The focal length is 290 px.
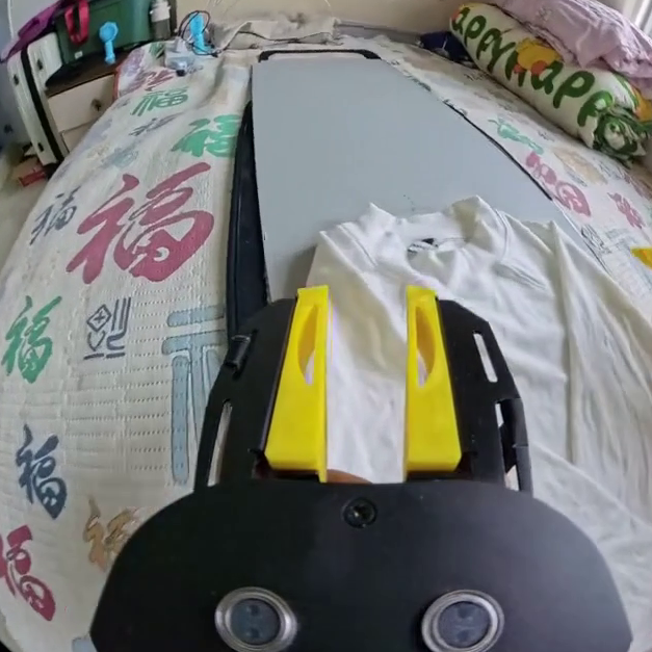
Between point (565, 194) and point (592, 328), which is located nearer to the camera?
point (592, 328)

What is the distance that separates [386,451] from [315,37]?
4.739ft

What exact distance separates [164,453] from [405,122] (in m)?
0.632

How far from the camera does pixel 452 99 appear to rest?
59.9 cm

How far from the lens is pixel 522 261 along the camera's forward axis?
0.940 feet

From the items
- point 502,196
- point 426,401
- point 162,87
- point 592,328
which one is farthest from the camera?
point 162,87

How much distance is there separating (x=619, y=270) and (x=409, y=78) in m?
0.778

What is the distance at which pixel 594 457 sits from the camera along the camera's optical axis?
0.182 metres

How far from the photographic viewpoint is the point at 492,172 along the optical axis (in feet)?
1.308

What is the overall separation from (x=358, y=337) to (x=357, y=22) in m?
1.751

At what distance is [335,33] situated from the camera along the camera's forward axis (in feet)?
2.948

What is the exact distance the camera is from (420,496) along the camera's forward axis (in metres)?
0.051

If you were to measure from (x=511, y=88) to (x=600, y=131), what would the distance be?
0.422 metres

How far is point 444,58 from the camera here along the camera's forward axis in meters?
0.933

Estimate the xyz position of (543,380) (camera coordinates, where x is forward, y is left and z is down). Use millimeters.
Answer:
(233, -207, 60)

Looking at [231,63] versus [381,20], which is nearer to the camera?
[231,63]

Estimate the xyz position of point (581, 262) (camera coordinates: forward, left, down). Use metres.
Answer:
(0.276, -0.327, -0.071)

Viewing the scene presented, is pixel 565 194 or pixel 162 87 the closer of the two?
pixel 565 194

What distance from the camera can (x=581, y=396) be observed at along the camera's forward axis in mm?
210

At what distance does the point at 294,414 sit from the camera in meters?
0.077

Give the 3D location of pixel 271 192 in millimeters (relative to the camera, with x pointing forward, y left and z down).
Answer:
(345, 73, -166)

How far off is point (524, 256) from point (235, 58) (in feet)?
3.568

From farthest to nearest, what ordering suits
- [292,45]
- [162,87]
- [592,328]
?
[292,45]
[162,87]
[592,328]
